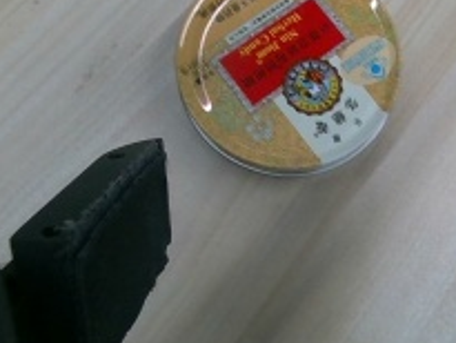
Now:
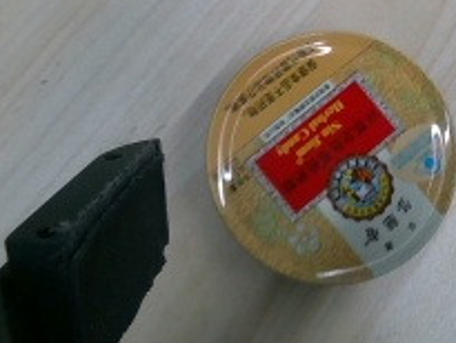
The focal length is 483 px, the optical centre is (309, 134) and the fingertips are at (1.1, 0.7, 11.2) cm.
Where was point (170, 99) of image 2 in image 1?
[150, 20]
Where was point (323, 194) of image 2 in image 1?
[279, 91]
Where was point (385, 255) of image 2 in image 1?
[333, 145]
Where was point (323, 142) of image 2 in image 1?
[281, 47]
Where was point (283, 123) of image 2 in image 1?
[246, 29]
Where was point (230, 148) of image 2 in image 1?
[198, 48]
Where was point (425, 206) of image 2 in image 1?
[371, 105]
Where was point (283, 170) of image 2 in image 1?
[244, 68]
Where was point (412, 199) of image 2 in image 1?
[359, 99]
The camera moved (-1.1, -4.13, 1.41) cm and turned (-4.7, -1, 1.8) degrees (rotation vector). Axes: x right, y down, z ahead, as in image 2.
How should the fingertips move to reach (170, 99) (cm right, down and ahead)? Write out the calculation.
In image 1: (150, 20)
Lens distortion: small
Corrected for the turn = (150, 20) rotated by (4.7, 1, -1.8) degrees = (152, -17)
Parallax in y = -17 - 99 = -116 px
Pixels from centre = -17 - 134 = -151 px
Depth = (focal length * move down - pixels from centre * move ahead) / parallax = (483 * (-4.13) - (-151) * 1.41) / (-116) = (-1994.79 - (-212.91)) / (-116) = -1781.88 / (-116) = 15.4 cm
Right of the camera = (x - centre x) * depth / focal length = (170 - 309) * 15.4 / 483 = -4.4 cm
Down from the camera = (y - centre y) * depth / focal length = (99 - 134) * 15.4 / 483 = -1.1 cm
From the fingertips = (right, down, depth) - fingertips = (-4.4, -1.1, 15.4) - (1.1, 0.7, 11.2) = (-5.5, -1.8, 4.2) cm
Between the fingers? no
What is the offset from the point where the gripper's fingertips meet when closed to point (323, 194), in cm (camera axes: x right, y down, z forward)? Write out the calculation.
In image 1: (279, 91)
Lens distortion: small
Corrected for the turn = (279, 91) rotated by (4.7, 1, -1.8) degrees = (285, 52)
Parallax in y = 52 - 194 = -142 px
Pixels from centre = 52 - 134 = -82 px
Depth = (focal length * move down - pixels from centre * move ahead) / parallax = (483 * (-4.13) - (-82) * 1.41) / (-142) = (-1994.79 - (-115.62)) / (-142) = -1879.17 / (-142) = 13.2 cm
Right of the camera = (x - centre x) * depth / focal length = (323 - 309) * 13.2 / 483 = 0.4 cm
Down from the camera = (y - centre y) * depth / focal length = (194 - 134) * 13.2 / 483 = 1.6 cm
From the fingertips = (right, down, depth) - fingertips = (0.4, 1.6, 13.2) - (1.1, 0.7, 11.2) = (-0.7, 0.9, 2.0) cm
Between the fingers? no
